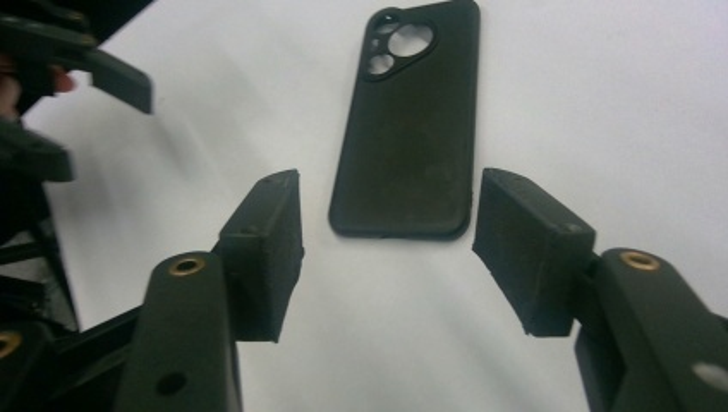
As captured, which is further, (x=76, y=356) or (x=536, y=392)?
(x=536, y=392)

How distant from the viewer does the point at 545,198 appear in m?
0.088

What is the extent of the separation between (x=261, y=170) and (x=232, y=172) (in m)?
0.025

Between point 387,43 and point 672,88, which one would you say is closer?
point 672,88

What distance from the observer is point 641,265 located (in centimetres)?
7.1

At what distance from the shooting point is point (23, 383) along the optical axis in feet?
0.180

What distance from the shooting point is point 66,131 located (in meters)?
0.368

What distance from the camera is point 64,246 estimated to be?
0.964ft

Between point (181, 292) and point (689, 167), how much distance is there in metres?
0.206

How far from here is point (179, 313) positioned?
6.1 cm

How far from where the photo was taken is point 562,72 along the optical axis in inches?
8.09

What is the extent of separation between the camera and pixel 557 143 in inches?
7.48

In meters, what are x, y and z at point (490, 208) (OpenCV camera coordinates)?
(0.035, 0.000, 0.101)

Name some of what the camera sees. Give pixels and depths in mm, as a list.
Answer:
- black case (409, 129): 214 mm

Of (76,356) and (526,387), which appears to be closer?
(76,356)

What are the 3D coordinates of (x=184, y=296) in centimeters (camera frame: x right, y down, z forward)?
(-3.1, 1.6, 6.5)

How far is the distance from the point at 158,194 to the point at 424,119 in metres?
0.205
